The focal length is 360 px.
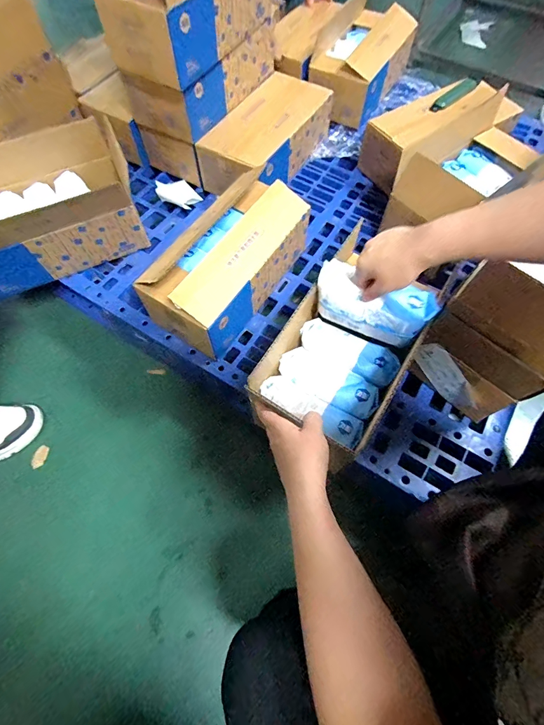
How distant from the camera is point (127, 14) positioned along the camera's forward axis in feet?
1.862

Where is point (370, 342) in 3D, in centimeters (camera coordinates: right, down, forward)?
(15.5, -3.2, 57.2)

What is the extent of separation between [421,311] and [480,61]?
1.613 m

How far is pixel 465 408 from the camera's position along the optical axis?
2.021ft

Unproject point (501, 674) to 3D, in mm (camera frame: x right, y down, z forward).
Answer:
(142, 193, 227)

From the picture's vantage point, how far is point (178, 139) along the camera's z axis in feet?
2.525

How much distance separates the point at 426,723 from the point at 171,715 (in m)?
0.480

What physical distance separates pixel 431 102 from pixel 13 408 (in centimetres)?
111.9

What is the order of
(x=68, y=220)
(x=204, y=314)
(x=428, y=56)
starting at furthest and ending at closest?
(x=428, y=56) > (x=68, y=220) > (x=204, y=314)

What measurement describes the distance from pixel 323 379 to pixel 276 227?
300mm

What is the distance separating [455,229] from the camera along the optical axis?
35.5cm

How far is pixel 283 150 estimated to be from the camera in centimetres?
77.4

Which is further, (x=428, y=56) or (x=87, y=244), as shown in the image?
(x=428, y=56)

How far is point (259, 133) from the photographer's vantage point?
0.780m

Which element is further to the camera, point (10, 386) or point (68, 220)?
point (10, 386)

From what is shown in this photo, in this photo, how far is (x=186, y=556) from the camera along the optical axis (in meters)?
0.668

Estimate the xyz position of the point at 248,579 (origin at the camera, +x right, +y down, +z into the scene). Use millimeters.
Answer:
(-42, 395, 663)

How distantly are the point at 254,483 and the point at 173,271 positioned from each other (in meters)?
0.452

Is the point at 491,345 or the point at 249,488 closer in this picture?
the point at 491,345

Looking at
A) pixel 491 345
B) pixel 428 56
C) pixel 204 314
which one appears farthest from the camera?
pixel 428 56

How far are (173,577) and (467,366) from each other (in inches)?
24.07

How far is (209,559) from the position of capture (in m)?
0.663

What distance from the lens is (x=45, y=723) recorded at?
57.6 centimetres
